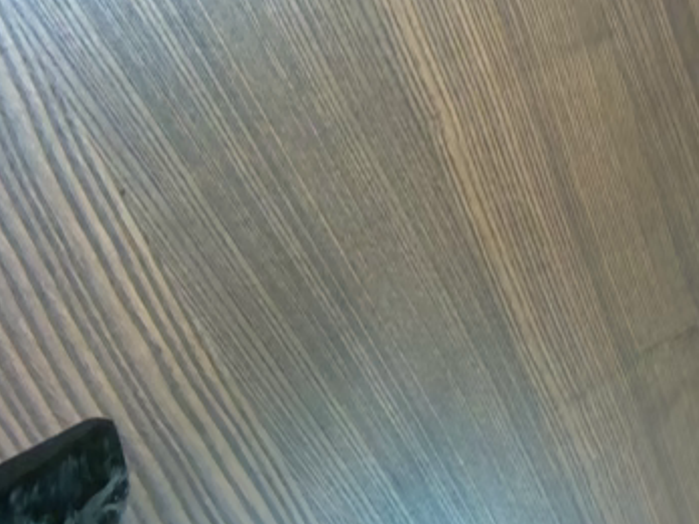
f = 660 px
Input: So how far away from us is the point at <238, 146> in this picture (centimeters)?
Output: 26.2 cm, roughly.
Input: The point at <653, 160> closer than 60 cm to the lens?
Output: yes
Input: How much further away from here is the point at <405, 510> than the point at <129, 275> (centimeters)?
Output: 5.3 cm farther.
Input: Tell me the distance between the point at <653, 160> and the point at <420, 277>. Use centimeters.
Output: Approximately 13.4 cm.
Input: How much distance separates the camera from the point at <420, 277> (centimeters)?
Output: Looks like 29.2 cm.
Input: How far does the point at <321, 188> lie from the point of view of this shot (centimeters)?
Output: Approximately 27.4 cm.
